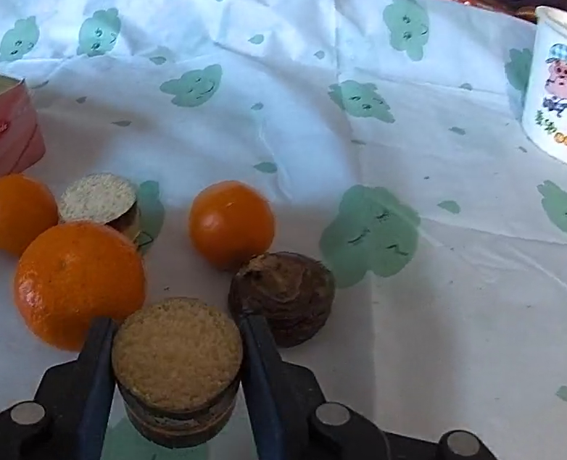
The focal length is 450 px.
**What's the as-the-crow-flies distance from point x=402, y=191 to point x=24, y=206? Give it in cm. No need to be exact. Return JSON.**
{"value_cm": 18}

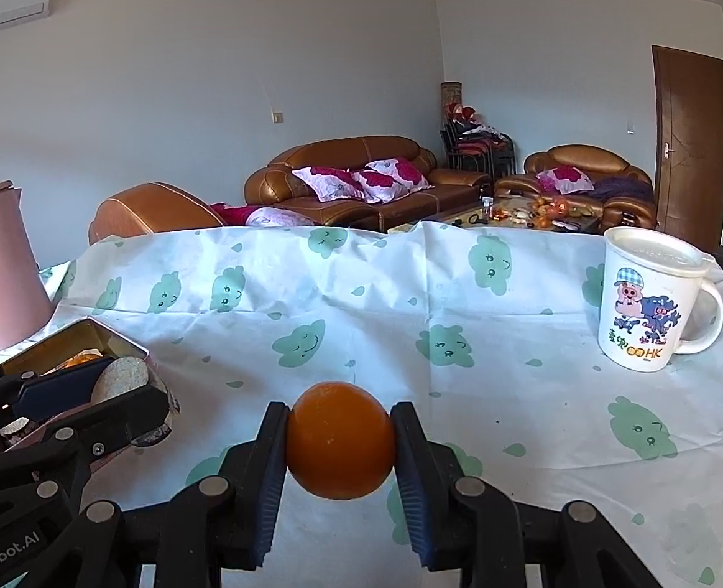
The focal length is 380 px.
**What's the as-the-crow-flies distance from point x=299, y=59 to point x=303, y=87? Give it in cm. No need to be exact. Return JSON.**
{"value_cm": 26}

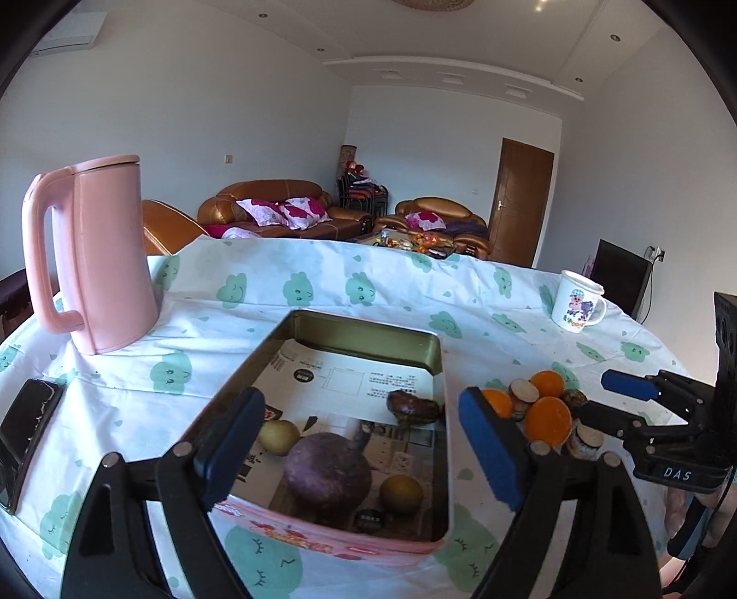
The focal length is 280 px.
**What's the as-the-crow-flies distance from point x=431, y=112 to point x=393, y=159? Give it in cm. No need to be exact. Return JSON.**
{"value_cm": 106}

